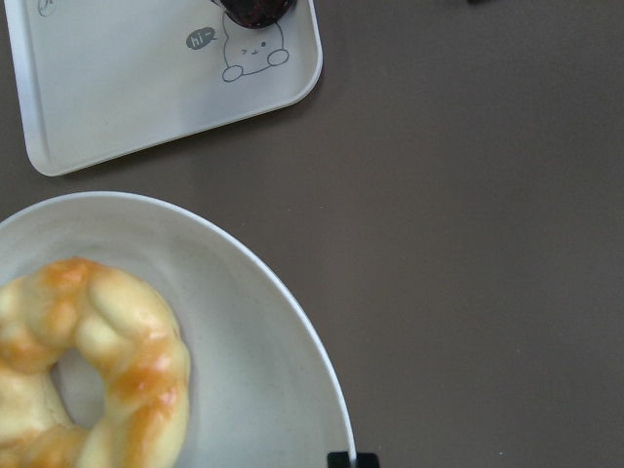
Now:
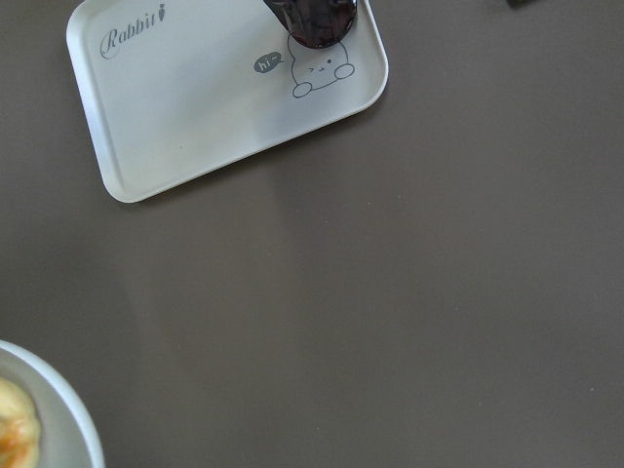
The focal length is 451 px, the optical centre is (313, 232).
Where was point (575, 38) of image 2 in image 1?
[535, 46]
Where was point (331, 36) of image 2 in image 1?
[267, 15]
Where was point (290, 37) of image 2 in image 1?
[224, 12]
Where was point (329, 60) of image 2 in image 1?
[263, 43]
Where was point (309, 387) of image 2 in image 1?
hidden
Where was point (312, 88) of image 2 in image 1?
[243, 72]
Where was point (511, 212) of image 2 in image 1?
[436, 240]
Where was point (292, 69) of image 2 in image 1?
[225, 49]
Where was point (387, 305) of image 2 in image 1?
hidden
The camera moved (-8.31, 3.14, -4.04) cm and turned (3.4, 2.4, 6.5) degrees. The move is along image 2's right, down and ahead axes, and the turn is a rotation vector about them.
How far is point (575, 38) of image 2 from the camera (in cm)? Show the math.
Match in image 1: (535, 46)
Lens distortion: small
Corrected for the turn = (535, 46) rotated by (-3.4, -2.4, -6.5) degrees = (487, 58)
Shift in x = 487 - 575 = -88 px
Pixels from centre = 487 - 313 = 174 px
Depth = (focal length * move right - pixels from centre * move ahead) / shift = (451 * (-8.31) - 174 * (-4.04)) / (-88) = (-3747.81 - (-702.96)) / (-88) = -3044.85 / (-88) = 34.6 cm
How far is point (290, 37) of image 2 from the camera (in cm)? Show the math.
Match in image 1: (224, 12)
Lens distortion: small
Corrected for the turn = (224, 12) rotated by (-3.4, -2.4, -6.5) degrees = (184, 54)
Shift in x = 184 - 290 = -106 px
Pixels from centre = 184 - 313 = -129 px
Depth = (focal length * move right - pixels from centre * move ahead) / shift = (451 * (-8.31) - (-129) * (-4.04)) / (-106) = (-3747.81 - 521.16) / (-106) = -4268.97 / (-106) = 40.3 cm
